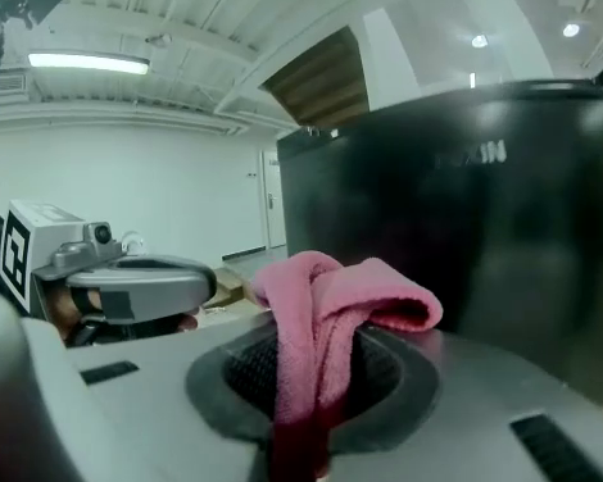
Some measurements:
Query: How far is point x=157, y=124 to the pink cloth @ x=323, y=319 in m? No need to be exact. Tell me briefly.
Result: They're about 3.4 m apart.
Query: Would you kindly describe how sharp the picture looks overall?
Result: Rather soft and slightly blurry
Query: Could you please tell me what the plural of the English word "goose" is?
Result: Geese
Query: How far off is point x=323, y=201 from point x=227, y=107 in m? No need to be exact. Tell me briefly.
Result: approx 3.0 m
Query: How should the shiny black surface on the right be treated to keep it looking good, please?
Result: Wipe it gently with something soft and avoid scraping it with hard objects.
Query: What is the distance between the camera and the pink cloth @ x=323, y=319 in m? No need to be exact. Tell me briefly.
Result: About 0.1 m from the camera.
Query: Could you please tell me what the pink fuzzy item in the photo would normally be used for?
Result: Wiping or drying things
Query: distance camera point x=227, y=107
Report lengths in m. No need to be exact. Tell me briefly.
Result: 2.3 m or so.
